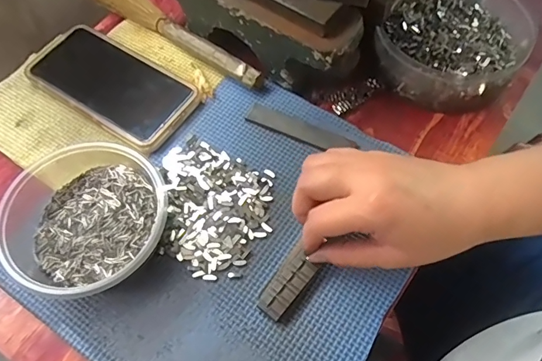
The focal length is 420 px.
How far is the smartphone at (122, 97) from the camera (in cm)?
38.4
